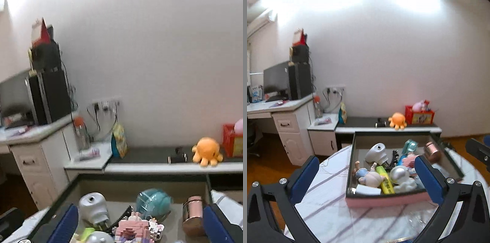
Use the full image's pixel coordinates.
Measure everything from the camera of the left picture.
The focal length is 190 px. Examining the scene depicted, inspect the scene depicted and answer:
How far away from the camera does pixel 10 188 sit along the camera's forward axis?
1870 millimetres

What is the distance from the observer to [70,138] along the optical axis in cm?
136.0

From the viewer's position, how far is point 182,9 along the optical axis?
3.595ft

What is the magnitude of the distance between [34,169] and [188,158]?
100.9cm

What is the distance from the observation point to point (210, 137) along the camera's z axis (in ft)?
4.17

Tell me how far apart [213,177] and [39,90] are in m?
1.24

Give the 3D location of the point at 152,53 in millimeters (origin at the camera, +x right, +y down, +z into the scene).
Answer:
(208, -485, 1244)

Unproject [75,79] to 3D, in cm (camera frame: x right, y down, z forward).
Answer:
(-36.6, -35.0, 146.0)

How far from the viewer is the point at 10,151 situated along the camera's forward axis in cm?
114.3

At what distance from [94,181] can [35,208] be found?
146.3 centimetres

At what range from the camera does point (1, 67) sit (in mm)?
1681

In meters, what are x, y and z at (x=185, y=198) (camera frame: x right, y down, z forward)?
(0.126, 0.150, 0.331)

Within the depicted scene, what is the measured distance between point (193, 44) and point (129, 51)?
44.4cm

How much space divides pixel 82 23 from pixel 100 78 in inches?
19.41

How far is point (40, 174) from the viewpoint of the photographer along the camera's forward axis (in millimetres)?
1122

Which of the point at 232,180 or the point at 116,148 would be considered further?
the point at 116,148

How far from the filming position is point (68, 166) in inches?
48.78

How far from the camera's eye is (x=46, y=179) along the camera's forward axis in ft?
3.68

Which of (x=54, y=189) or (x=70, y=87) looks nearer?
(x=54, y=189)

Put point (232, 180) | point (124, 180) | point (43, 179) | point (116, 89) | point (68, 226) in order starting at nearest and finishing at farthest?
point (68, 226), point (124, 180), point (232, 180), point (43, 179), point (116, 89)

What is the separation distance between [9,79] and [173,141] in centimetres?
153.9

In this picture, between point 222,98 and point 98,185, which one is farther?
point 222,98

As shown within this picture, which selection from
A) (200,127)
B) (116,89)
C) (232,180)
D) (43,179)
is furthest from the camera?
(116,89)
